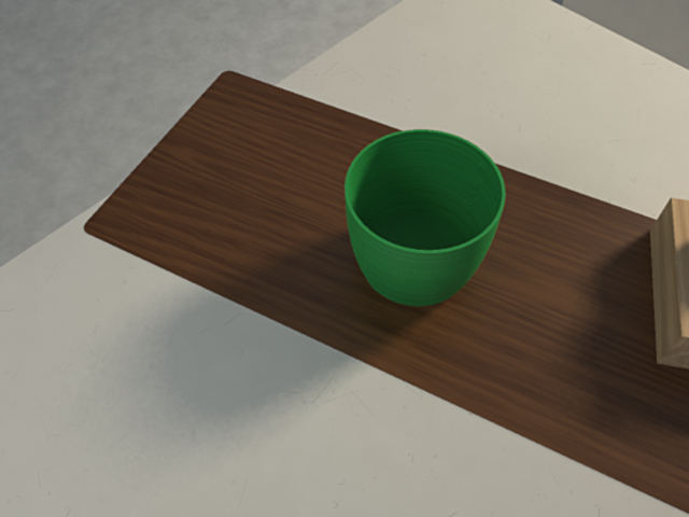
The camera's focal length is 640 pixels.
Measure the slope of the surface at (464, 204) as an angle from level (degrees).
81
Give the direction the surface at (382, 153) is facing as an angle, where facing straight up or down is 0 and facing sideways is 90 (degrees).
89
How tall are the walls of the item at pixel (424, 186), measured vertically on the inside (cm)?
9
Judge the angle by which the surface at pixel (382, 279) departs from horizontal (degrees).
82
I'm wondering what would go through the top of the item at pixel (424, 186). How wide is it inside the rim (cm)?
12
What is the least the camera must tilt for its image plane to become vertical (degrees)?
56
